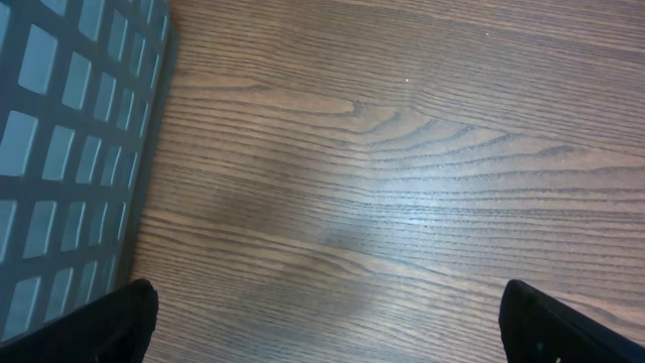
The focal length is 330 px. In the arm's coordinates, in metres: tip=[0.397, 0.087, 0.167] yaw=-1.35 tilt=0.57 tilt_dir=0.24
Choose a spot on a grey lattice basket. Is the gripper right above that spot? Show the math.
Grey lattice basket: at (88, 49)
Going straight down, the gripper lands at: (326, 248)
Gap right in the picture: about -0.120 m
Gap up in the picture: about 0.107 m
Picture right, in the arm's axes = (cos(yaw), sin(yaw)) = (cos(-1.35), sin(-1.35)) = (0.219, -0.976)
Picture up, in the arm's axes = (-sin(yaw), cos(yaw)) = (0.976, 0.219)
Move = gap right * picture right + gap up * picture up = -0.120 * (0.219, -0.976) + 0.107 * (0.976, 0.219) = (0.078, 0.141) m
Target = tip + move = (0.397, 0.087) + (0.078, 0.141) = (0.475, 0.228) m
Length of the move = sqrt(0.078^2 + 0.141^2) = 0.161 m
Lined up (within 0.02 m)? 0.161 >= 0.02, so no
